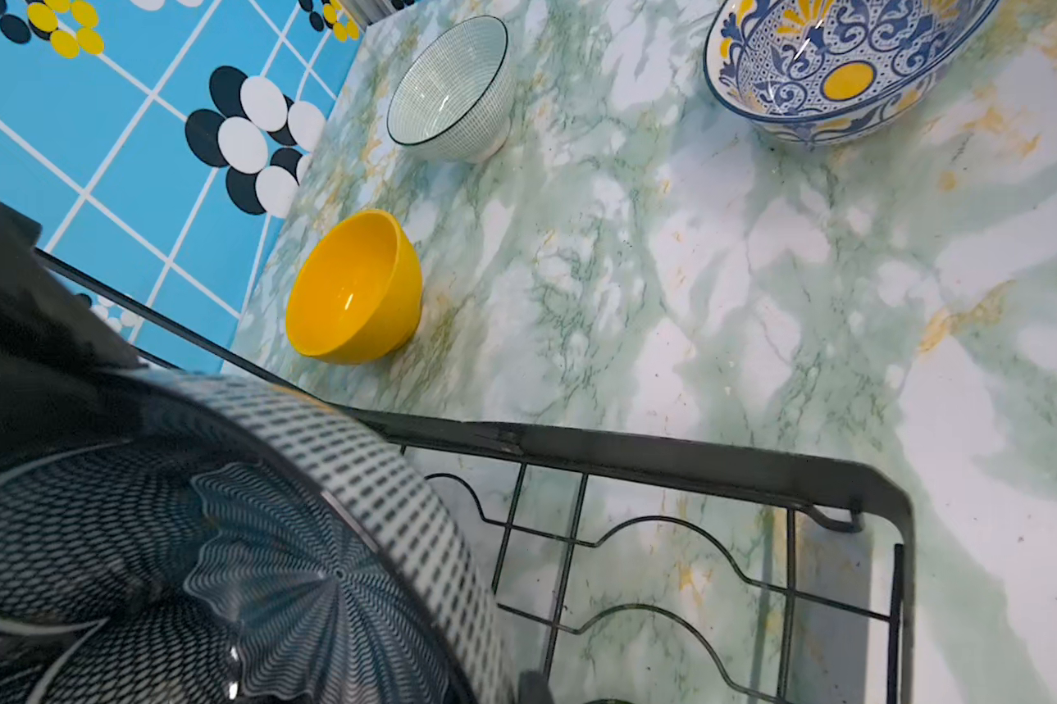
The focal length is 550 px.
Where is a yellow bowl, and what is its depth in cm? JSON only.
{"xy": [357, 274], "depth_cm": 42.8}
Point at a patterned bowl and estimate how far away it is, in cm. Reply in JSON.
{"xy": [466, 76], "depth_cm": 44.8}
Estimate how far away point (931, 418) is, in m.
0.218
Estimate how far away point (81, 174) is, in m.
0.505
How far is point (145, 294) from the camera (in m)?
0.546
